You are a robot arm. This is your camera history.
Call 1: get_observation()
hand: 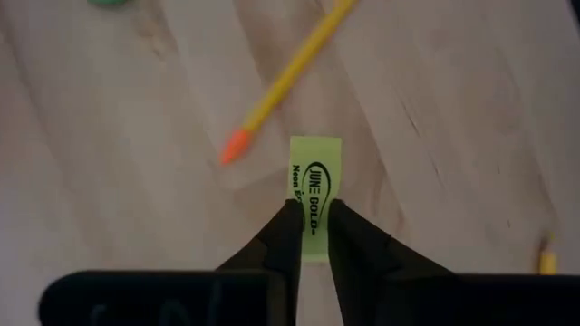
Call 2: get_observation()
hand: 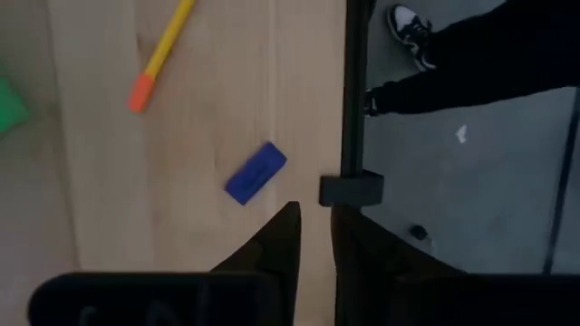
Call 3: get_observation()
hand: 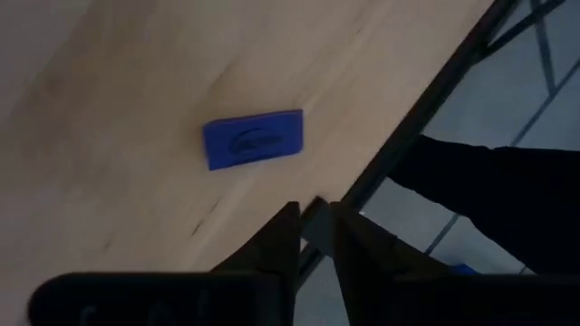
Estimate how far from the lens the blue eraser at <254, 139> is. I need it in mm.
136 mm.

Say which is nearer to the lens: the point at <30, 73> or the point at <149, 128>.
The point at <30, 73>.

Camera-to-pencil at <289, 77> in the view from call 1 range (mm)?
174 mm.

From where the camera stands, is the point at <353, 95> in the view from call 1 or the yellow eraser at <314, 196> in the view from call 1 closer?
The yellow eraser at <314, 196> in the view from call 1.

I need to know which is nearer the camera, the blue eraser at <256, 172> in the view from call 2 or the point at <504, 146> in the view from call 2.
The blue eraser at <256, 172> in the view from call 2.

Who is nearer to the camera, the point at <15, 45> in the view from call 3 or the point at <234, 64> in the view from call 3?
The point at <15, 45> in the view from call 3.

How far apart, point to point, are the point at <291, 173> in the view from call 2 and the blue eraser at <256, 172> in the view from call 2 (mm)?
31 mm.

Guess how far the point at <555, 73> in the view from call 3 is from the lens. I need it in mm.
1659 mm.

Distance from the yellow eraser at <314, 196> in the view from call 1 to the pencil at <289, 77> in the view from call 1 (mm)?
96 mm.

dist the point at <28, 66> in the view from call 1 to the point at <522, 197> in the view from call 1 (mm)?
314 mm.

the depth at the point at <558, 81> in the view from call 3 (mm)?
1707 mm.

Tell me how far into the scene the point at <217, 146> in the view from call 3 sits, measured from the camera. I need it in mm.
129 mm.

